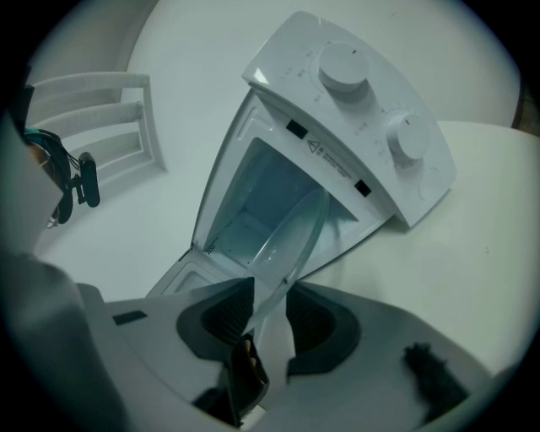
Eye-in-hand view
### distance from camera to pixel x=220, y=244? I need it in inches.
13.2 in

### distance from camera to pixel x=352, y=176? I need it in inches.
4.7 in

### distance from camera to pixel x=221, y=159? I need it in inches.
6.1 in

